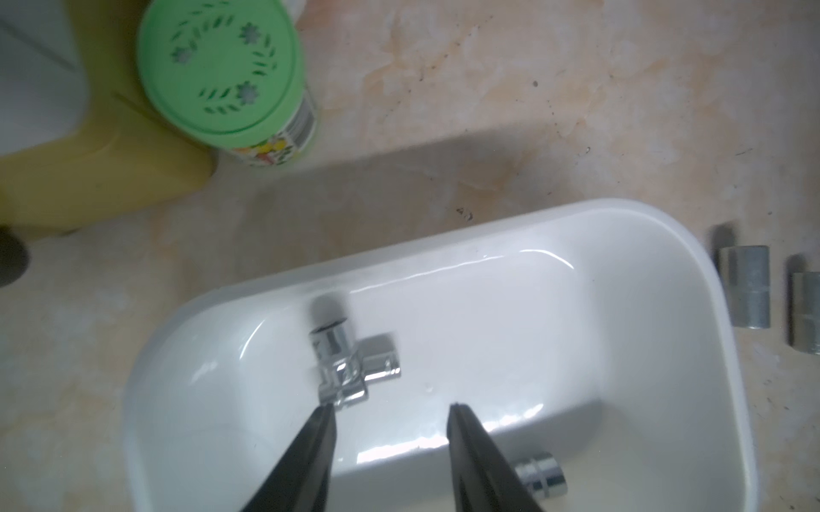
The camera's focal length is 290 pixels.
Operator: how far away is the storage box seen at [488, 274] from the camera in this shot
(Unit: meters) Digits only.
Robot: 0.179
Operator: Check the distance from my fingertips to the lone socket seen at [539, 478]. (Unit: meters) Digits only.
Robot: 0.140
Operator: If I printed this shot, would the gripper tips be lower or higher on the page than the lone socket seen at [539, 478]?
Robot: higher
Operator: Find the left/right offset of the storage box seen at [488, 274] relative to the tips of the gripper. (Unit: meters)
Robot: right 0.055
